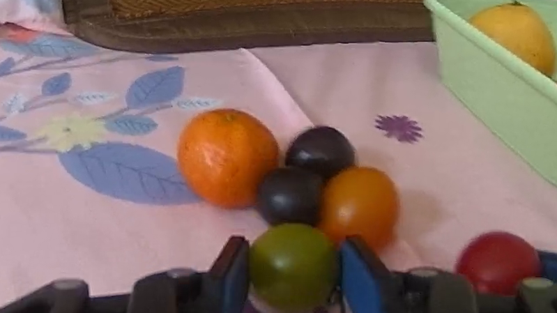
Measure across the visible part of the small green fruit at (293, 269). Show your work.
Actual size ≈ 2.7 cm
Opposite edges: (293, 224), (293, 312)
Size in pixels = 312 - 224 = 88 px
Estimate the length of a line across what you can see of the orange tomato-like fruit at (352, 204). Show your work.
Actual size ≈ 2.9 cm
Opposite edges: (322, 198), (399, 215)
Size in pixels = √((399 - 322)² + (215 - 198)²) = 79 px
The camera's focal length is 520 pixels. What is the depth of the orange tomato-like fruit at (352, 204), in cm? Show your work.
Distance = focal length · actual size / size in pixels = 520 · 2.9 / 79 = 19.1 cm
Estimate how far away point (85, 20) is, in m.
0.320
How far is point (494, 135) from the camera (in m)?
0.271
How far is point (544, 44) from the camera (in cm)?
27.0
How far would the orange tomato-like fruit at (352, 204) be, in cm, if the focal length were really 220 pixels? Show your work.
Distance = focal length · actual size / size in pixels = 220 · 2.9 / 79 = 8.1 cm
